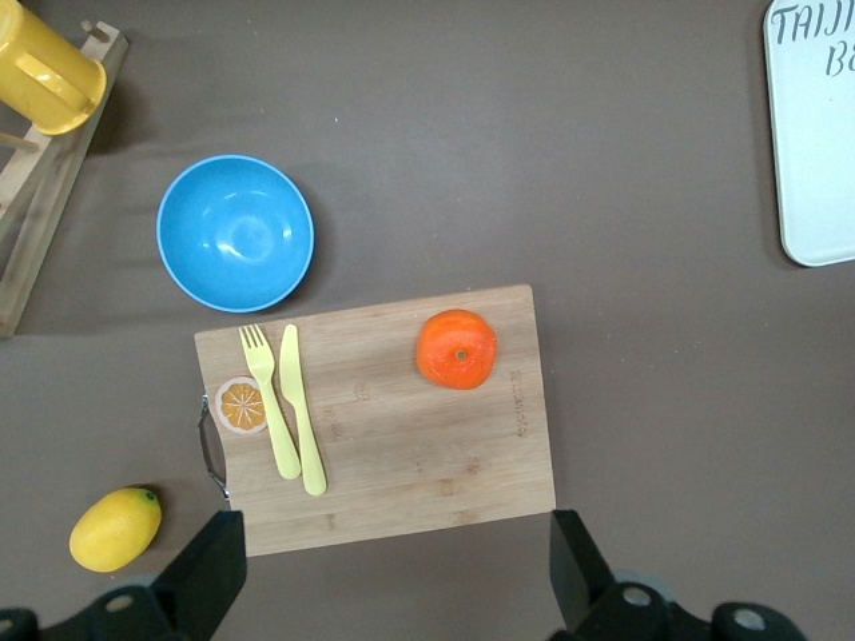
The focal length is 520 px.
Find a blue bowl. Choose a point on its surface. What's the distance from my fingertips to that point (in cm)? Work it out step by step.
Where the fingertips would meet: pixel (399, 521), depth ≈ 16.4 cm
Blue bowl: pixel (235, 230), depth ≈ 48.3 cm
Ahead = object depth - fingertip depth = 48.3 - 16.4 = 31.9 cm
Right of the fingertips ≈ -17.3 cm
Down from the fingertips ≈ -15.2 cm
Distance = √(ahead² + right² + down²) = √(31.9² + (-17.3)² + (-15.2)²) = 39.3 cm
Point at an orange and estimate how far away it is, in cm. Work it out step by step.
Position in the image: (456, 346)
Edges: (417, 340), (494, 356)
Size in pixels = √((494 - 417)² + (356 - 340)²) = 79 px
Real size ≈ 7.0 cm
Distance from the camera = focal length × real size / size in pixels = 520 × 7.0 / 79 = 46.1 cm
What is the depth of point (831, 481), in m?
0.556
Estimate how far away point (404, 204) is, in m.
0.501
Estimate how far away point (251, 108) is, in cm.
48.4
